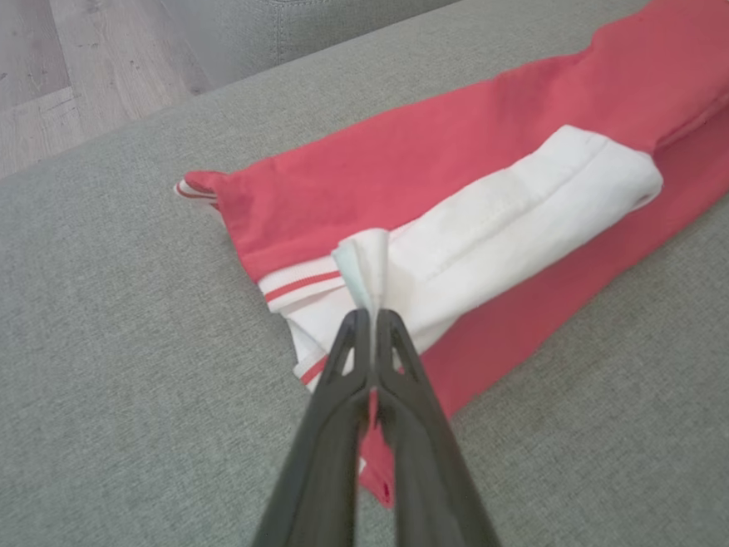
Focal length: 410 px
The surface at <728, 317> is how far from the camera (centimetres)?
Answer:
Close to 17.3 cm.
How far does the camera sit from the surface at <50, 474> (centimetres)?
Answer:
It's roughly 15.3 cm from the lens.
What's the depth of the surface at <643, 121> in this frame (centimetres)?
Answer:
The surface at <643, 121> sits about 20.5 cm away.
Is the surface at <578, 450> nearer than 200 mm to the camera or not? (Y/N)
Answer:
Y
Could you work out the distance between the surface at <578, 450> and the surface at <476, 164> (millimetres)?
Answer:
It comes to 138 mm.
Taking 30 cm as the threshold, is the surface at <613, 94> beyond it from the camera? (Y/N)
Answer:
N
